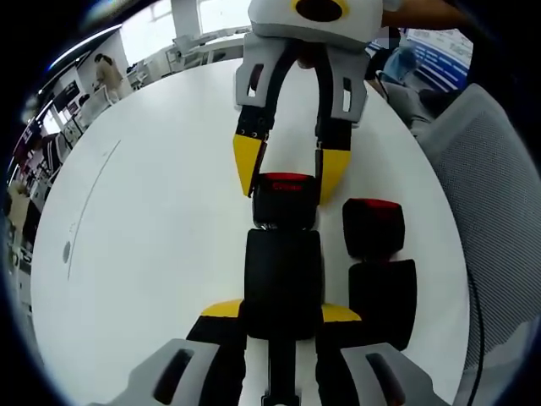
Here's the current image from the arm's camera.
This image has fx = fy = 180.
| the spot at 184,205 observed depth | 6.5in |
| which farther the spot at 267,108 vs the spot at 216,175 | the spot at 216,175 |
| estimated 3D distance, the spot at 421,154 to the spot at 267,108 | 9.7in |
